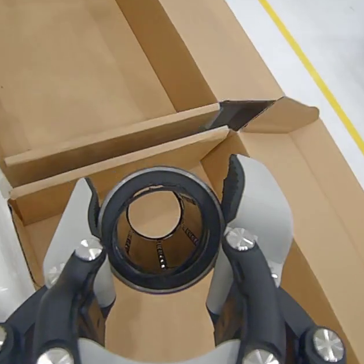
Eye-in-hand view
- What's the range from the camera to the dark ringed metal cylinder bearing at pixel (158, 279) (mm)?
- Maybe 110 mm.
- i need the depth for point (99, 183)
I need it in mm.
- Point (99, 183) sits about 242 mm away.
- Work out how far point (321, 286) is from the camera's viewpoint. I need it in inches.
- Roughly 10.4 in from the viewpoint.
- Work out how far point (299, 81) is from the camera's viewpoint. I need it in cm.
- I'd say 158.2 cm.
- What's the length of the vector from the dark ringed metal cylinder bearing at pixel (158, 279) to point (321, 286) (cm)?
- Straight line: 21.7 cm.
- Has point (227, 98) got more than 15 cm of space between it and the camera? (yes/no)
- yes
